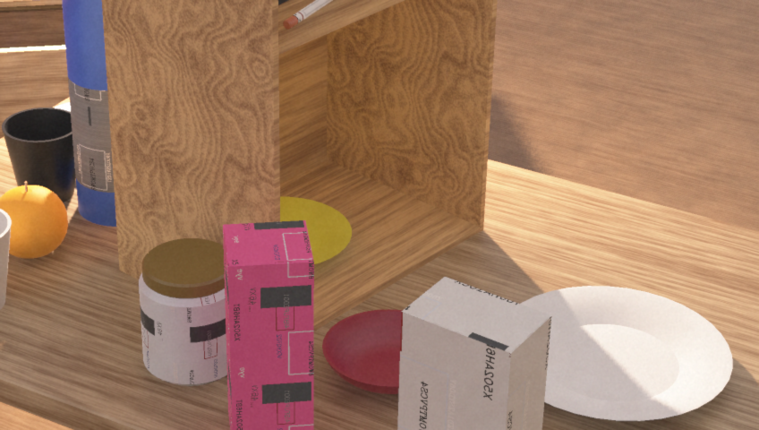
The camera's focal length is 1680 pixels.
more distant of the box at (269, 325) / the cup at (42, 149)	cup
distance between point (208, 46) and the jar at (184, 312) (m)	0.23
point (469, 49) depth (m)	1.65
